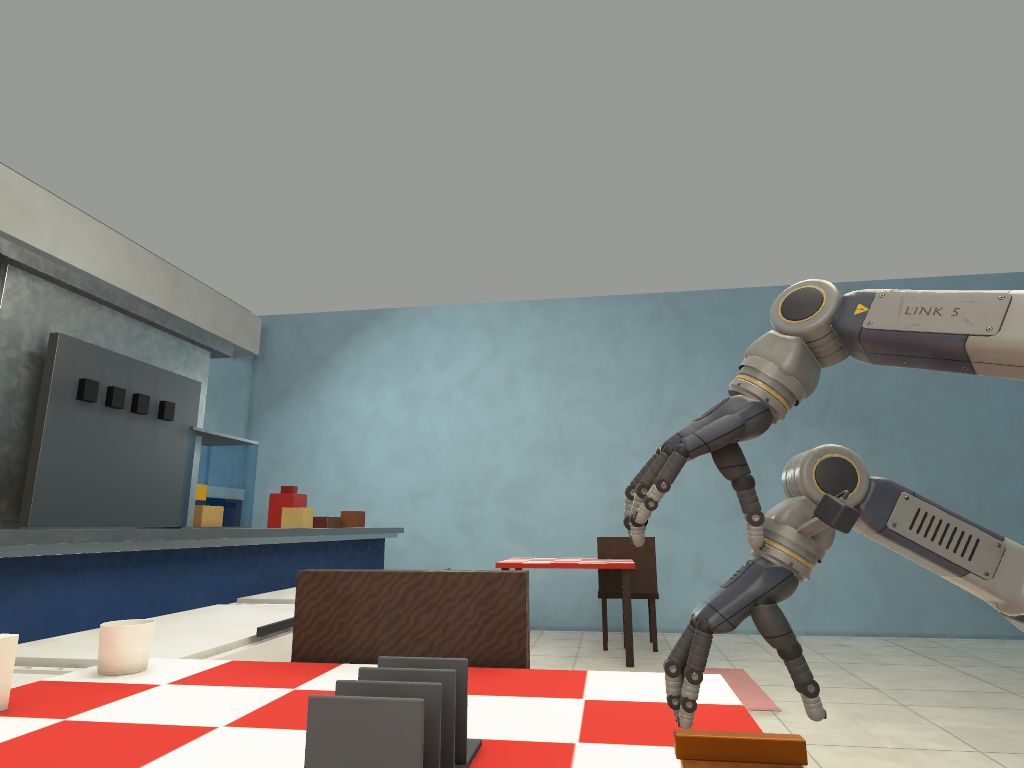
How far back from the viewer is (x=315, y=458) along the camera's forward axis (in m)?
7.285

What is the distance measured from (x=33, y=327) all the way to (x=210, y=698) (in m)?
2.536

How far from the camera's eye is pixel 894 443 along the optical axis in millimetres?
6381

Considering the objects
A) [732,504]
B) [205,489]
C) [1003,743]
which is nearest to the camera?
[1003,743]

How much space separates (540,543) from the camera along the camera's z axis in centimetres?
669.4

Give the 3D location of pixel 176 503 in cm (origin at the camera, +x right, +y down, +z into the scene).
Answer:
(-188.4, 67.1, 354.7)

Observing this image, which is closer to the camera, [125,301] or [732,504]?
[125,301]

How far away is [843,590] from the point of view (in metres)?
6.161

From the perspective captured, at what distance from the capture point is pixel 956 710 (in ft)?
11.915

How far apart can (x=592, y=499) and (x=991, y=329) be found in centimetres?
638.0

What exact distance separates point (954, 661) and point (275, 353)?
733.6 cm

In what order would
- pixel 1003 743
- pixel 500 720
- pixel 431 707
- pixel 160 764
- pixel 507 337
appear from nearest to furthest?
pixel 431 707 → pixel 160 764 → pixel 500 720 → pixel 1003 743 → pixel 507 337

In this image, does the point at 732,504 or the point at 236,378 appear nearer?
the point at 732,504

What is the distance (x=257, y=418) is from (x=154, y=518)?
4293 mm

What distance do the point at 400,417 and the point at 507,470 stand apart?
4.555 feet

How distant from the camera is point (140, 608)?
2.842 metres

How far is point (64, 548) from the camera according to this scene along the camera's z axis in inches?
90.87

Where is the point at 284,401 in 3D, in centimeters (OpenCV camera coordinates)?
(-270.1, 20.8, 750.0)

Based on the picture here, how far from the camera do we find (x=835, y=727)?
333.6 cm

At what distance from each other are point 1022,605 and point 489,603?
914mm

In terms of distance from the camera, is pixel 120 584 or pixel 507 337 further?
pixel 507 337

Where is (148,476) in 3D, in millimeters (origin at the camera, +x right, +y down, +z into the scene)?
(-1921, 489, 3339)

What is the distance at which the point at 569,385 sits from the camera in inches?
276.33
